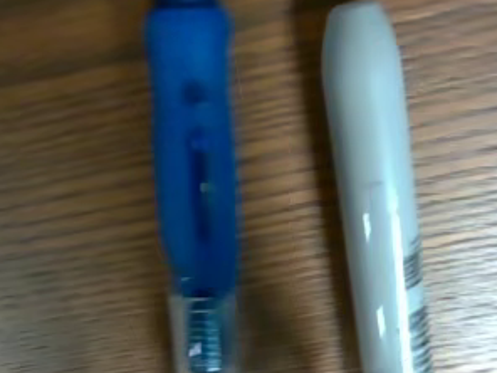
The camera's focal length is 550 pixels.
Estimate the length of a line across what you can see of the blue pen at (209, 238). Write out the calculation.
Real size ≈ 1.1 cm
Edge pixels: (163, 241), (237, 237)
Apparent size = √((237 − 163)² + (241 − 237)²) = 74 px
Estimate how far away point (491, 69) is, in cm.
8.1
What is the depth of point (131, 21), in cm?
8.0
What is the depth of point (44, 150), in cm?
8.7
